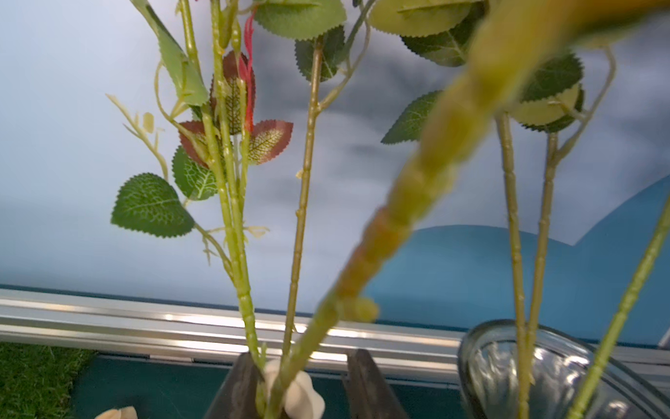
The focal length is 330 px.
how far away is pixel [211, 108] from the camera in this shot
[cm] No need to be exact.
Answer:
approximately 14 cm
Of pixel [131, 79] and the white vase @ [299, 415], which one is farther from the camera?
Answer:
pixel [131, 79]
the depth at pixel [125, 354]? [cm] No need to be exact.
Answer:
approximately 34 cm
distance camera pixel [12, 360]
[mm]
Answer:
approximately 299 mm
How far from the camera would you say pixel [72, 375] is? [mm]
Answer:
approximately 305 mm
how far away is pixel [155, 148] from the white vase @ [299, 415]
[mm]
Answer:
approximately 226 mm
